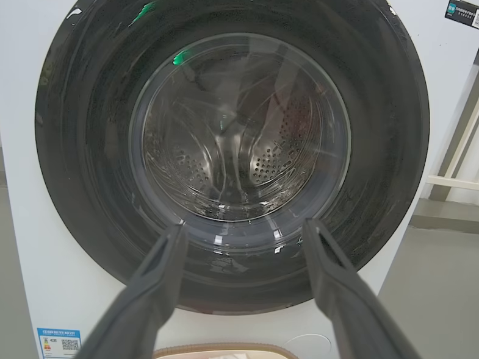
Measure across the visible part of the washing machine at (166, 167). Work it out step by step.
True size ~ 50.0 cm
Endpoints: (5, 167), (429, 167)
Apparent size = 429 - 5 = 424 px
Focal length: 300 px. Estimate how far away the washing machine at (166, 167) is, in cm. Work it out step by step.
Distance = focal length * true size / apparent size = 300 * 50.0 / 424 = 35.4 cm
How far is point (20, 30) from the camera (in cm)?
27.6
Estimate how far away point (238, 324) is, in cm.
48.1
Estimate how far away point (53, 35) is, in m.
0.28
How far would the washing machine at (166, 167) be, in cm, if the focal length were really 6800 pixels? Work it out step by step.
Distance = focal length * true size / apparent size = 6800 * 50.0 / 424 = 801.9 cm
